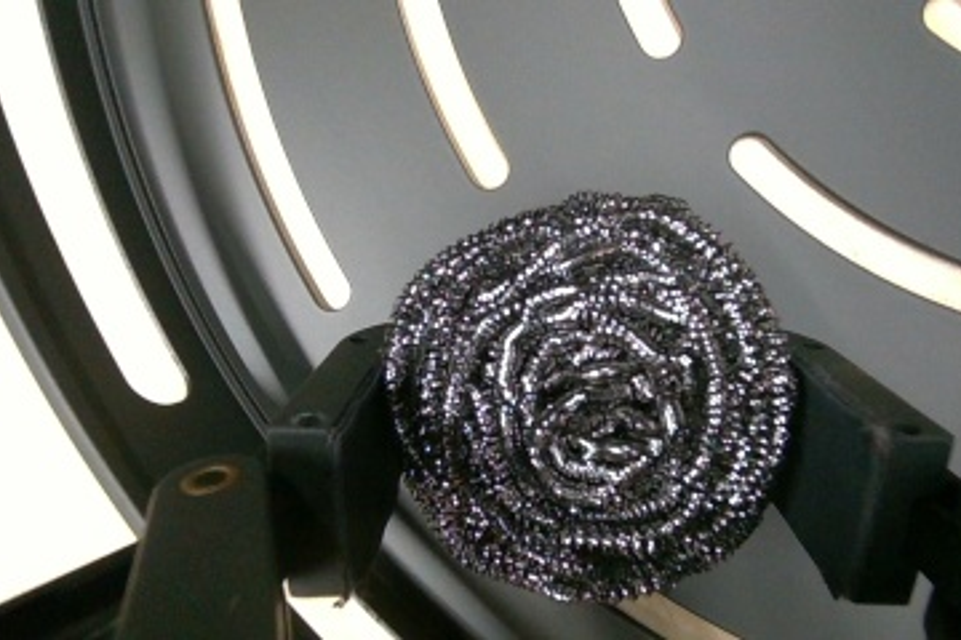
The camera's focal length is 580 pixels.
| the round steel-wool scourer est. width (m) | 0.047 |
